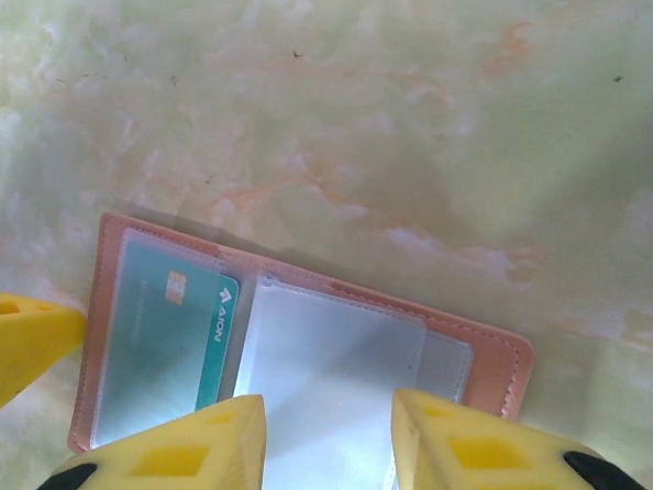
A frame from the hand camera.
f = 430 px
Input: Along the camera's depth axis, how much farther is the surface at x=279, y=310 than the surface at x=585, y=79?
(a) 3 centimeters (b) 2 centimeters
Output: (a)
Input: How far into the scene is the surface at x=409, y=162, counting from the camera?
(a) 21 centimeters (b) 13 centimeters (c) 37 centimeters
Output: (b)
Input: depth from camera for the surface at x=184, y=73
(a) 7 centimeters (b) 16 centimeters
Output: (b)
